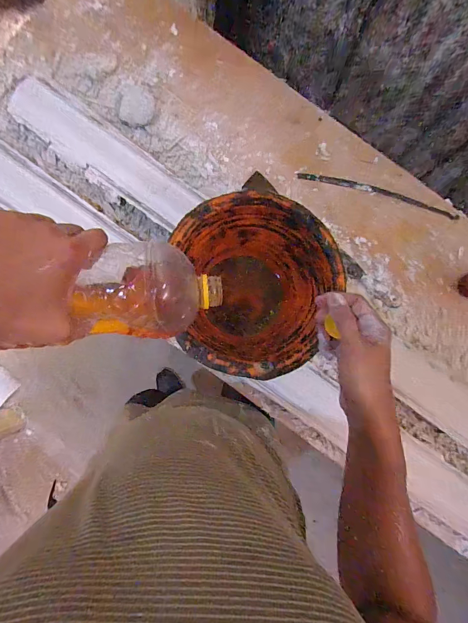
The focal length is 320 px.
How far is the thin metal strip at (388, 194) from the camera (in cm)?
68.8
